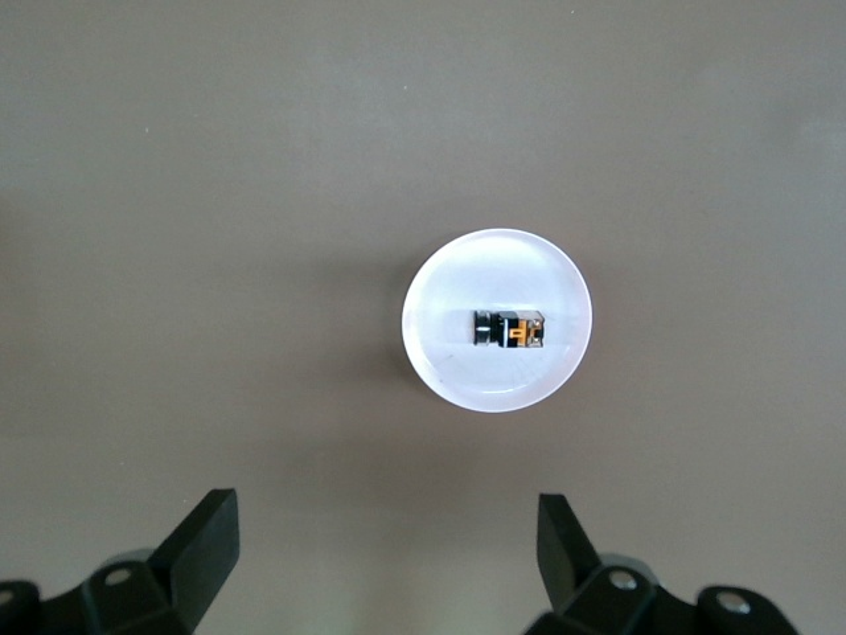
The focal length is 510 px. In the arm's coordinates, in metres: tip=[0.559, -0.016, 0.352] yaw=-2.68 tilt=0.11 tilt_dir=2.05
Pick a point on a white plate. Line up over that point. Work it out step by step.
White plate: at (492, 270)
Where the gripper would land: (410, 303)
Error right in the picture ≈ 0.081 m
Error up in the picture ≈ 0.028 m
Picture right, in the arm's axes = (cos(yaw), sin(yaw)) = (cos(-2.68), sin(-2.68)) = (-0.895, -0.445)
Picture up, in the arm's axes = (-sin(yaw), cos(yaw)) = (0.445, -0.895)
Move = error right · picture right + error up · picture up = 0.081 · (-0.895, -0.445) + 0.028 · (0.445, -0.895) = (-0.060, -0.061) m
Target = tip + move = (0.559, -0.016) + (-0.060, -0.061) = (0.499, -0.077) m
Length of the move = √((-0.060)² + (-0.061)²) = 0.086 m
Already lined up (within 0.02 m)? 0.086 ≥ 0.02, so no
